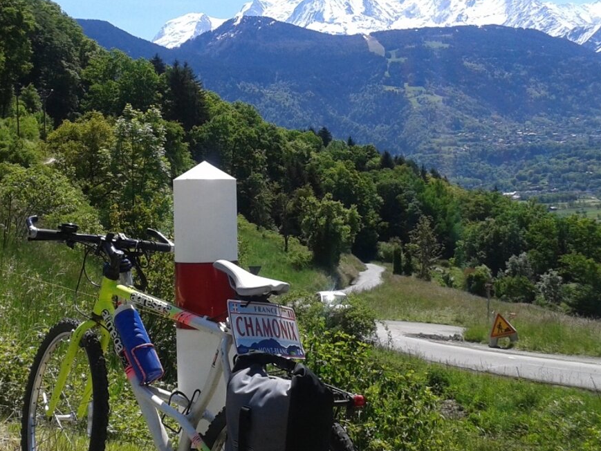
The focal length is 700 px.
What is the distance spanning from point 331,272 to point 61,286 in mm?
64679

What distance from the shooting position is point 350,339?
658 centimetres

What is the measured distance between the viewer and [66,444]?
3239 millimetres

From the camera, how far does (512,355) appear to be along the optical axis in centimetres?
2478

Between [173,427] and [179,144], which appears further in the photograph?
[179,144]

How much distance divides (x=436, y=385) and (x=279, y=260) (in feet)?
142

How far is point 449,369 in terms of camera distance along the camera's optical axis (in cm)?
2135

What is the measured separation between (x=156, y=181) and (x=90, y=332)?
23869 mm

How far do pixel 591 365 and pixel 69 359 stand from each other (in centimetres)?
2120

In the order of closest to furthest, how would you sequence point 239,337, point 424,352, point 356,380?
point 239,337 → point 356,380 → point 424,352

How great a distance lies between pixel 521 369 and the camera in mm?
21610

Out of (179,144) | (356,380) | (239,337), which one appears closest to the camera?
(239,337)

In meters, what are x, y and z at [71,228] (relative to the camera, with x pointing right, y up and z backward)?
(-1.04, -0.01, -3.13)

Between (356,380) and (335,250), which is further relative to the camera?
(335,250)

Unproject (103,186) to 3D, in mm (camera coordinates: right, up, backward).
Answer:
(-7926, 1572, -27888)

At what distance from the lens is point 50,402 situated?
10.8 ft

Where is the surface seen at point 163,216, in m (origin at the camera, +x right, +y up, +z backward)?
(-4.09, 0.28, -20.78)

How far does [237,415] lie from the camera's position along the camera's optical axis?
2068 millimetres

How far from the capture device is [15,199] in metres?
13.4

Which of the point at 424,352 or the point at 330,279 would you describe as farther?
the point at 330,279

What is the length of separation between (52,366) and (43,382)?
0.08m

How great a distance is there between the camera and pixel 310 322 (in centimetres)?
929

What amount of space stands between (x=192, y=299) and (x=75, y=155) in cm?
2763
